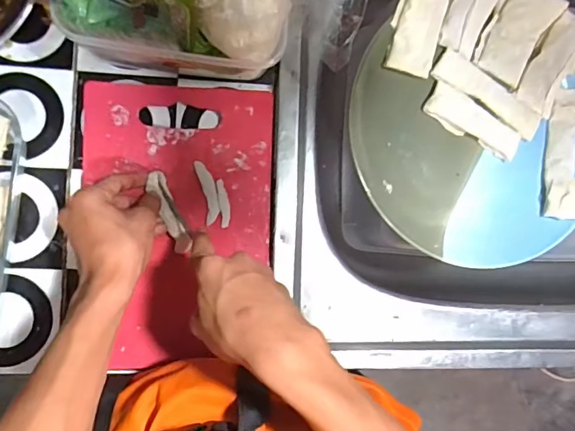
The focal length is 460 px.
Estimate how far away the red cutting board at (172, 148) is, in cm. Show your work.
Opposite edges: (173, 85), (173, 360)
True size: about 27.3 cm
Size in pixels = 360 - 85 = 275 px
Distance = focal length * true size / size in pixels = 460 * 27.3 / 275 = 45.7 cm
